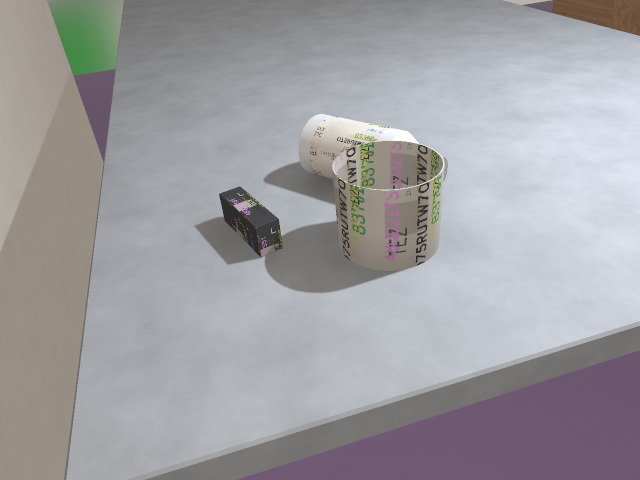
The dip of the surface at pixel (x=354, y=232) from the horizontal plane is 89 degrees.
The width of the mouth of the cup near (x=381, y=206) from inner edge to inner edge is 83 mm.
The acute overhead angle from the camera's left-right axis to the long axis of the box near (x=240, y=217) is 57 degrees.
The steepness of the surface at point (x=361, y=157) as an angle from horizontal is 90 degrees.
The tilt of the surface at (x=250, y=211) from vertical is 90 degrees.
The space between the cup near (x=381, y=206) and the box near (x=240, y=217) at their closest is 47 mm.
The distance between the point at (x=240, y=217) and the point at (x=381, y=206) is 130 mm.
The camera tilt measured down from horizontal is 34 degrees.
